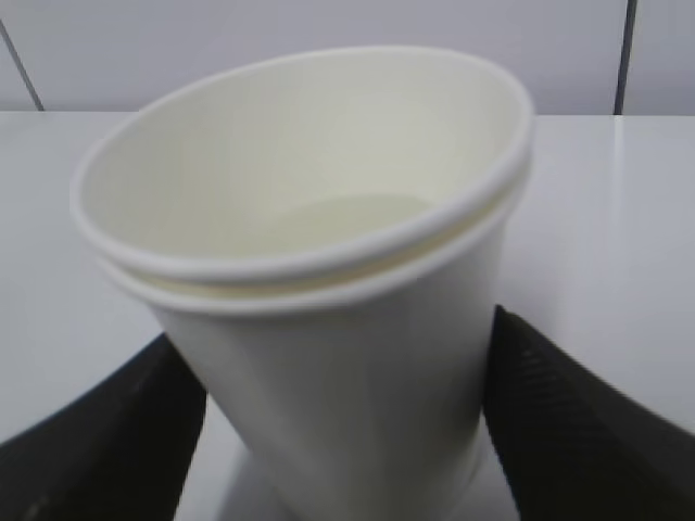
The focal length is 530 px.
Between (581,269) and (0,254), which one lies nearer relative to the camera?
(581,269)

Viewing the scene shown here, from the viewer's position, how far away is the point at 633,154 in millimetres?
227

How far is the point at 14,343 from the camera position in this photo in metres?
0.20

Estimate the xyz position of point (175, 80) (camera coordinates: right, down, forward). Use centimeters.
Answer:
(-11.7, -10.7, 35.8)

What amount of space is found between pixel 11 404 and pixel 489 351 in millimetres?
153

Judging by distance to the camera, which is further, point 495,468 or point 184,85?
point 184,85

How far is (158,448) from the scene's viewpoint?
93mm

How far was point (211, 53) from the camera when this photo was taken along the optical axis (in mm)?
334

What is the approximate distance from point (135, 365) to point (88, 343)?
11.1cm

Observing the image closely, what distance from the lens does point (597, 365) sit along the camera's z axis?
0.483 feet

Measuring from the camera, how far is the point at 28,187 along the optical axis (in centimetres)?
30.4

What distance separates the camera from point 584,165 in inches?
8.93

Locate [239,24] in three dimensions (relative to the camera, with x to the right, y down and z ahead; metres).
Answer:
(-0.065, -0.127, 0.315)

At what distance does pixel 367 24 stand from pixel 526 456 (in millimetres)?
244

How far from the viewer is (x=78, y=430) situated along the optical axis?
76mm

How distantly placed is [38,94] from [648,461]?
0.47 metres

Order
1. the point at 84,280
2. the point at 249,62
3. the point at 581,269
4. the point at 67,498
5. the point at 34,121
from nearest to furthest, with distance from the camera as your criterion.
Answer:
the point at 67,498, the point at 581,269, the point at 84,280, the point at 249,62, the point at 34,121
